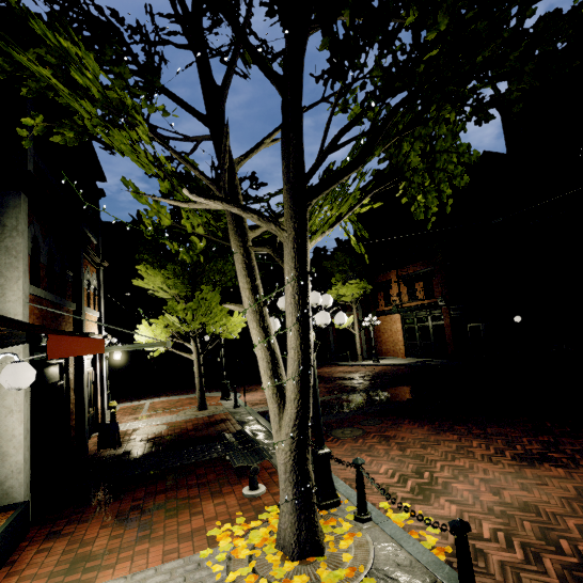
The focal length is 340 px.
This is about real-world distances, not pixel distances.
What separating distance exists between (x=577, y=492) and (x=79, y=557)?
7.53 meters

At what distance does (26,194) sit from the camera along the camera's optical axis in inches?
265

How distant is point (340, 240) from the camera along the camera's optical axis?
2811 cm

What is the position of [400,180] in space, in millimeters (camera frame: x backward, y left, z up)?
(-5138, -1662, 1670)

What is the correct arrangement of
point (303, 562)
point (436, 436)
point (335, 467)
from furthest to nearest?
point (436, 436) → point (335, 467) → point (303, 562)

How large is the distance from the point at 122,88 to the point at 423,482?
8004 mm

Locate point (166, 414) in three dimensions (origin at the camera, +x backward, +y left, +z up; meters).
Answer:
(-14.13, 5.13, -5.07)

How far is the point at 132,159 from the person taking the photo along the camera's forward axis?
3.44 m

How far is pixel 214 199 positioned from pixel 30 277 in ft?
19.5

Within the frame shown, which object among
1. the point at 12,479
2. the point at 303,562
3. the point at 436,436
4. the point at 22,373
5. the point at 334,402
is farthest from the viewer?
the point at 334,402

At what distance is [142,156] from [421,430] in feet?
29.6

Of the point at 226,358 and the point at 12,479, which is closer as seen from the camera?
the point at 12,479

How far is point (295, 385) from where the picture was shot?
438 cm

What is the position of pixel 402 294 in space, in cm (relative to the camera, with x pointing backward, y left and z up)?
(-2441, -800, -19)

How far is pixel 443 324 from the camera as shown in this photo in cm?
2259

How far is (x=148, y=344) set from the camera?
7692 mm

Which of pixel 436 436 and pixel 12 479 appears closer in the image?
pixel 12 479

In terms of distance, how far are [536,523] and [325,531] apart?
2.93 metres

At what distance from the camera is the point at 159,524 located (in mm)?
5458

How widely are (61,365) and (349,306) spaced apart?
82.9 ft

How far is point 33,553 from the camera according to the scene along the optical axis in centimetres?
505

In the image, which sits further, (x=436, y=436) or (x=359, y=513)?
(x=436, y=436)

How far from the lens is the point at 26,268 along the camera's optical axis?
6.53 m
